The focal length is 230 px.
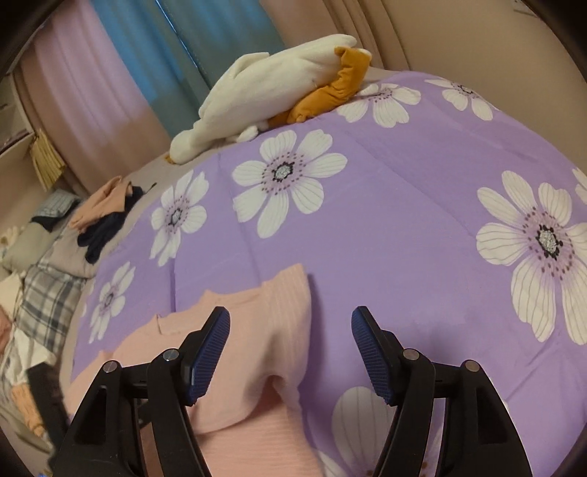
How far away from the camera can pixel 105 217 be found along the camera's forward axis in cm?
57.6

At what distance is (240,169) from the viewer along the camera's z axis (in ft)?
1.521

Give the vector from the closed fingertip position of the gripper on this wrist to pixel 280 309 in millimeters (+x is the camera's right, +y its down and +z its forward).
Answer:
(-14, 23, 102)

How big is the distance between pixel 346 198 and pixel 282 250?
0.122m

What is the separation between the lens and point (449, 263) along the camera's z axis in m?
0.202

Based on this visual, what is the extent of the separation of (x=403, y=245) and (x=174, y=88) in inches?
53.52

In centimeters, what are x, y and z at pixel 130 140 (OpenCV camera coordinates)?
(-100.6, -69.3, 101.4)

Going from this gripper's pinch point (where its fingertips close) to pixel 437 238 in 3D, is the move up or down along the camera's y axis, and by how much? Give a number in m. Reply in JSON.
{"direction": "up", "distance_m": 0.053}

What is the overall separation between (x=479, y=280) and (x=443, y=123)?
36.8 cm

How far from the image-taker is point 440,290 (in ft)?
0.628

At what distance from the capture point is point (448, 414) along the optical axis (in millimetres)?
52

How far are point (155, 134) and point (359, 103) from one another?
1224 millimetres

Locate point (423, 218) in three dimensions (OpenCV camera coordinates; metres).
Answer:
(0.164, -0.043, 0.250)

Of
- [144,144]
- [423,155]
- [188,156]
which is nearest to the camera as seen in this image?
[423,155]

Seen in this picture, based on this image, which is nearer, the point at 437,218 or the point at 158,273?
the point at 437,218

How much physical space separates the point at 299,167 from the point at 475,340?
0.386 metres

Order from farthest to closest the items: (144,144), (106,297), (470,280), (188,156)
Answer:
1. (144,144)
2. (188,156)
3. (106,297)
4. (470,280)

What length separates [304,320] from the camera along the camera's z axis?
0.216 m

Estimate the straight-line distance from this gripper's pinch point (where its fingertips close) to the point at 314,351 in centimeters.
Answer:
10.4

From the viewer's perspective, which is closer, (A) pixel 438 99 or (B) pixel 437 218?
(B) pixel 437 218

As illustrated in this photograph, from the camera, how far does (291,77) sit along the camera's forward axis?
412mm

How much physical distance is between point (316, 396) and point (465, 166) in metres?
0.385

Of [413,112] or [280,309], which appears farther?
[413,112]

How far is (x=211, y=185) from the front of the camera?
19.05 inches

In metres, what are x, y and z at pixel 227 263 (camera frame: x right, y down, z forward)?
(-0.105, 0.018, 0.353)

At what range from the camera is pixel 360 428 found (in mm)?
143

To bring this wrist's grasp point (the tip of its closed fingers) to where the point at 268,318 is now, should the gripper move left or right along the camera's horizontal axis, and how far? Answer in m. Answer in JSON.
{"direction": "left", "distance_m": 0.028}
